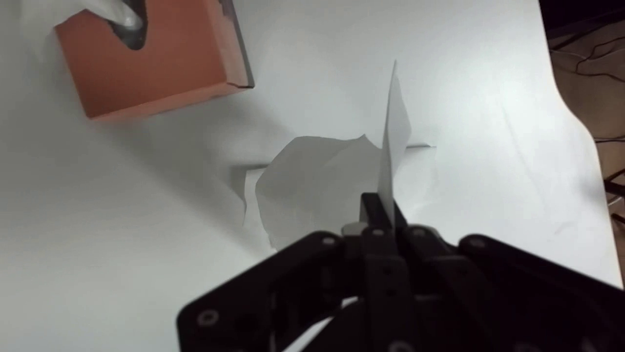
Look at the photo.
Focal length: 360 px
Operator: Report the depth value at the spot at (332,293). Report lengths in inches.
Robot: 4.9
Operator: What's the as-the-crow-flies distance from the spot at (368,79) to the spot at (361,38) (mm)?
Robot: 43
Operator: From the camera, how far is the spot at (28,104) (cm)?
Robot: 41.0
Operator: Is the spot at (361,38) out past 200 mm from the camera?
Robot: yes
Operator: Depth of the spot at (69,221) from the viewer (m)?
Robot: 0.440
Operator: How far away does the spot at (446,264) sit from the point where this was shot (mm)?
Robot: 101
